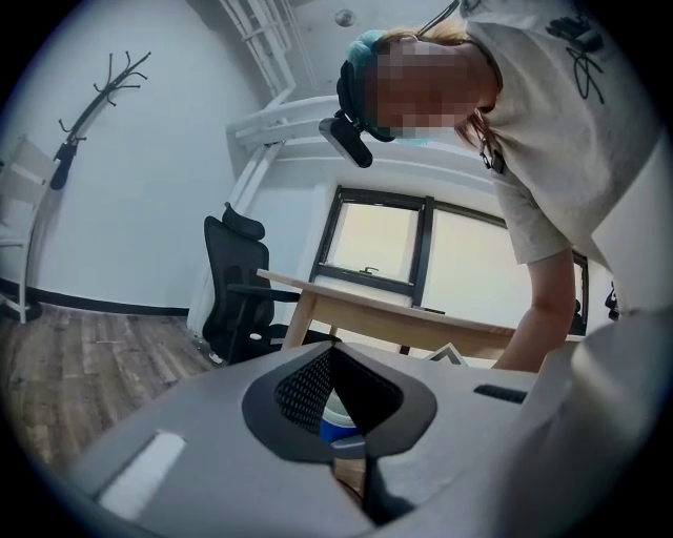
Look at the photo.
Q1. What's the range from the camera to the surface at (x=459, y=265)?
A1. 124cm

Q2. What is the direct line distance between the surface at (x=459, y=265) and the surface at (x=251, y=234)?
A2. 171cm

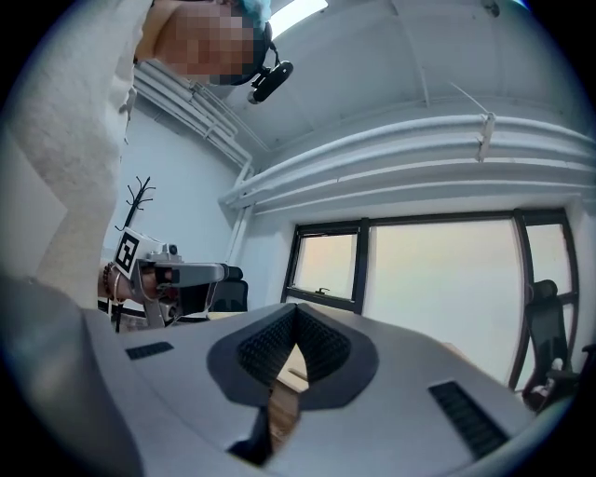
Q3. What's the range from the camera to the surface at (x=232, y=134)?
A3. 183cm

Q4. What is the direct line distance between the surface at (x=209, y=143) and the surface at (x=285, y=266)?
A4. 244cm

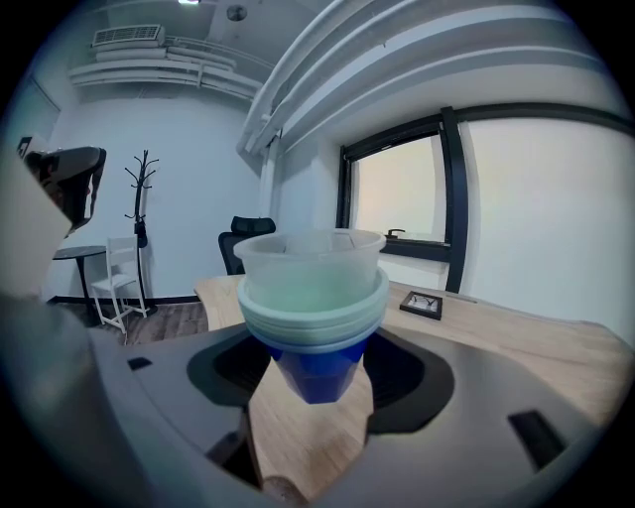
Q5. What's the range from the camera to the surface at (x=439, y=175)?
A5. 73cm

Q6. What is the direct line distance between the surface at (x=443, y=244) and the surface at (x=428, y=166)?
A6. 52cm

